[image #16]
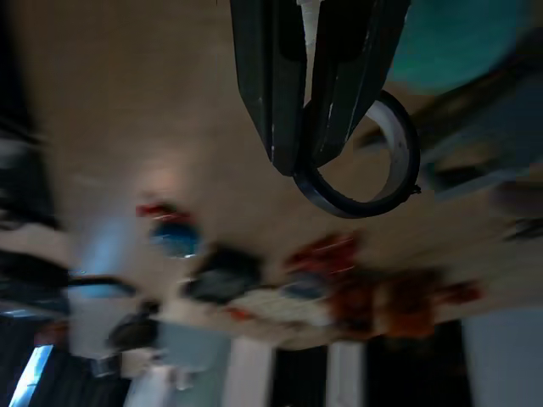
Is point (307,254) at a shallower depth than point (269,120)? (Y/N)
N

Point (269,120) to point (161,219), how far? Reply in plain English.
roughly 39.3 centimetres

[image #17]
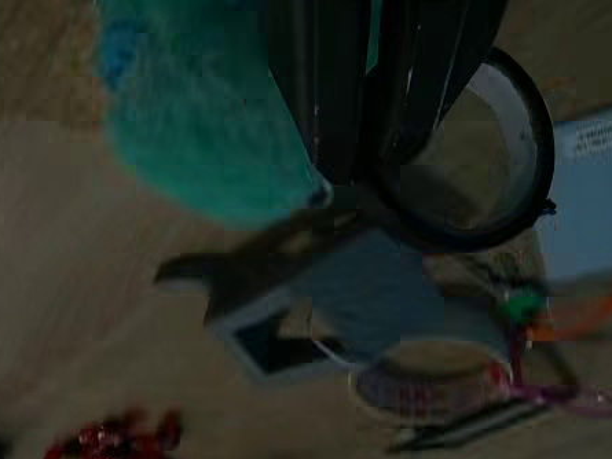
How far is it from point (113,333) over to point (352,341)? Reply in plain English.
My estimate is 16.7 centimetres.

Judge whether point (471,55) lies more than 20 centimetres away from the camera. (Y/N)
N

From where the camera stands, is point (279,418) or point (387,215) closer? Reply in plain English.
Point (387,215), I think.

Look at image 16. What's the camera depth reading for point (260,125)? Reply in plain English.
8.0 centimetres, roughly.

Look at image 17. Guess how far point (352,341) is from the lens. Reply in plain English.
Roughly 25.6 centimetres.

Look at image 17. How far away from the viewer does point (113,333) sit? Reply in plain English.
The camera is 34.2 centimetres from point (113,333).

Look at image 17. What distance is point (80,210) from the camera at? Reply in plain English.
I'd estimate 25.9 centimetres.

